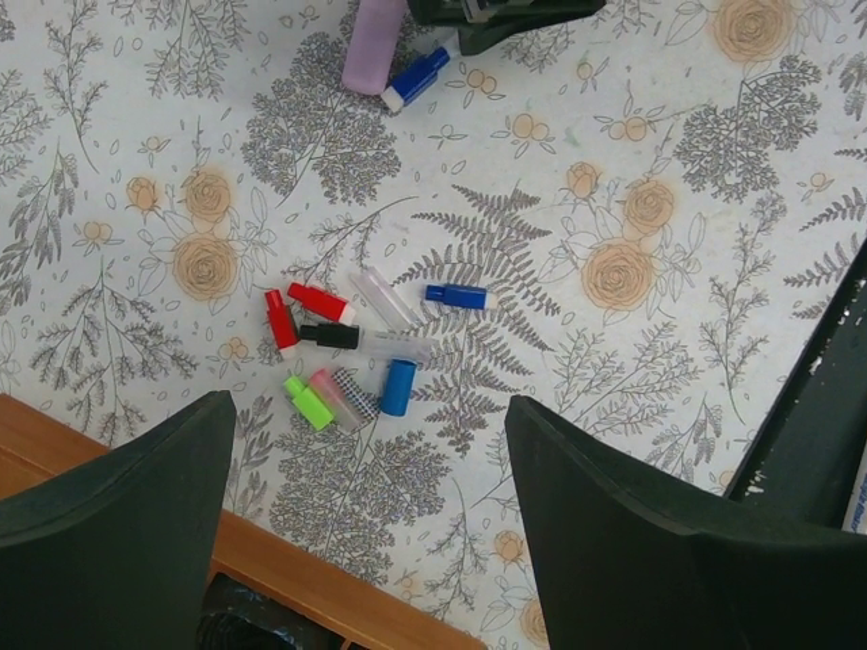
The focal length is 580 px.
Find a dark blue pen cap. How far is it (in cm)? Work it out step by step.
Position in the image: (400, 378)
Opposite edges: (391, 415), (404, 361)
Size in pixels = √((404 − 391)² + (415 − 361)²) = 56 px
True size ≈ 3.2 cm
Depth = focal length × true size / size in pixels = 580 × 3.2 / 56 = 33.1 cm
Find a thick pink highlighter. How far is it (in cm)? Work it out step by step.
Position in the image: (375, 54)
Opposite edges: (351, 38), (394, 50)
Size in pixels = √((394 − 351)² + (50 − 38)²) = 45 px
True size ≈ 2.4 cm
Depth = focal length × true size / size in pixels = 580 × 2.4 / 45 = 30.9 cm
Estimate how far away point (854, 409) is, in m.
0.33
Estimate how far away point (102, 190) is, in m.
0.34
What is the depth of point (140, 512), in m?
0.09
